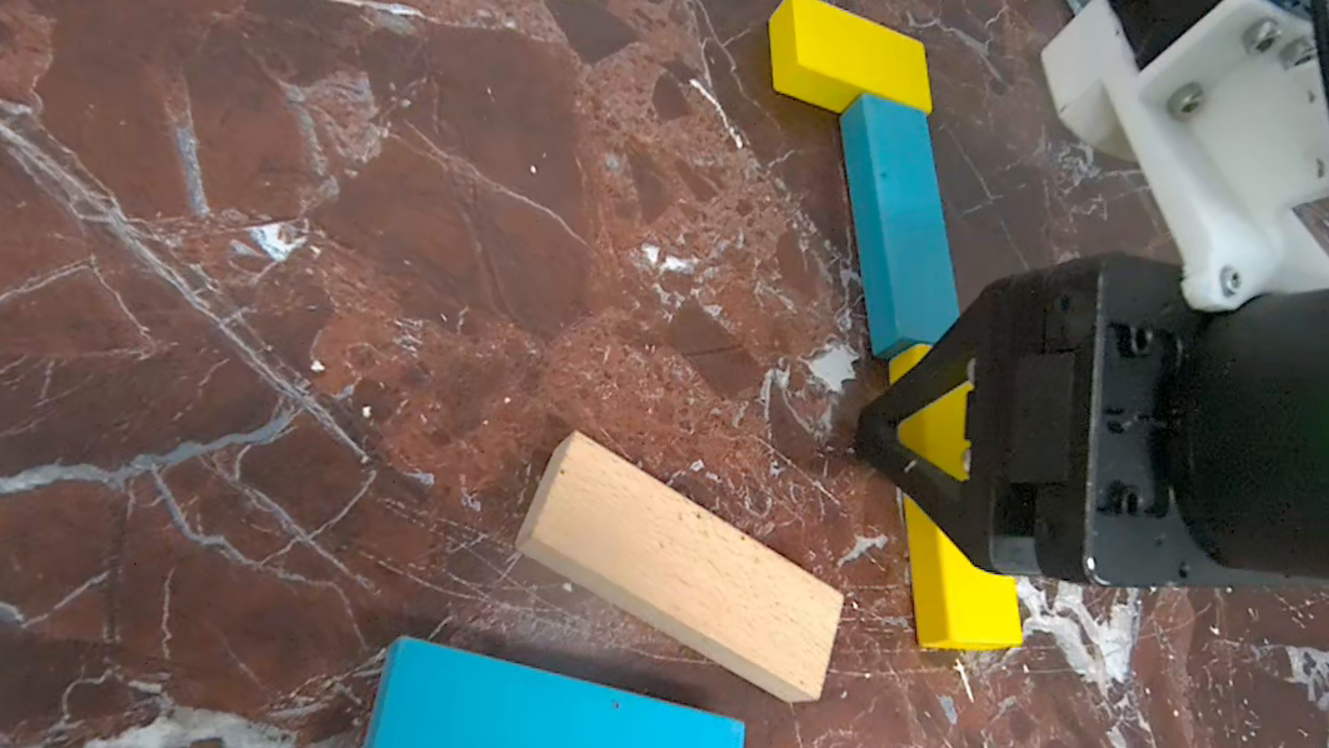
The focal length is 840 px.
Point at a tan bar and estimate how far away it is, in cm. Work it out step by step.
Position in the image: (680, 563)
Edge pixels: (538, 487), (831, 651)
Span in the image = √((831 − 538)² + (651 − 487)²) = 336 px
Real span ≈ 9.1 cm
Depth = focal length × real span ÷ span in the image = 840 × 9.1 ÷ 336 = 22.8 cm
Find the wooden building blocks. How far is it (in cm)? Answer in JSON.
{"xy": [549, 744], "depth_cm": 19.2}
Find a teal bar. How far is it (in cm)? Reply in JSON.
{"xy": [899, 225], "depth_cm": 28.8}
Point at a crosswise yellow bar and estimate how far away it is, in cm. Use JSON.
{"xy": [849, 53], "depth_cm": 30.0}
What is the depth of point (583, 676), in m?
0.215
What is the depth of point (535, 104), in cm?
25.7
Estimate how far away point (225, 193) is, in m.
0.211
